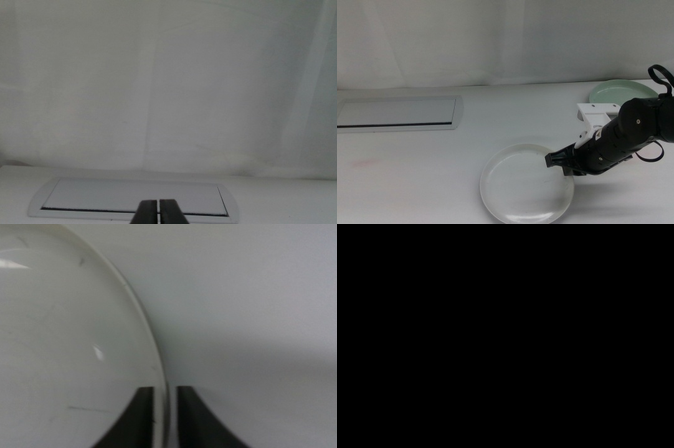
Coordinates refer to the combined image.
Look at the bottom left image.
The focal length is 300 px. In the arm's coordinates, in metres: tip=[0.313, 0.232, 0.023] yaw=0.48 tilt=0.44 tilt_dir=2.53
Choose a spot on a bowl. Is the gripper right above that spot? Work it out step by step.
Bowl: at (38, 344)
Where the gripper would land: (173, 405)
Offset right in the picture ≈ -0.066 m
Offset up in the picture ≈ 0.027 m
Picture right, in the arm's axes = (cos(yaw), sin(yaw)) = (cos(0.48), sin(0.48)) = (0.887, 0.462)
Picture up, in the arm's axes = (-sin(yaw), cos(yaw)) = (-0.462, 0.887)
Move = offset right × picture right + offset up × picture up = -0.066 × (0.887, 0.462) + 0.027 × (-0.462, 0.887) = (-0.071, -0.007) m
New position = tip + move = (0.313, 0.232) + (-0.071, -0.007) = (0.242, 0.225) m
Length of the move = √((-0.071)² + (-0.007)²) = 0.071 m
Lined up (within 0.02 m)? 0.071 ≥ 0.02, so no
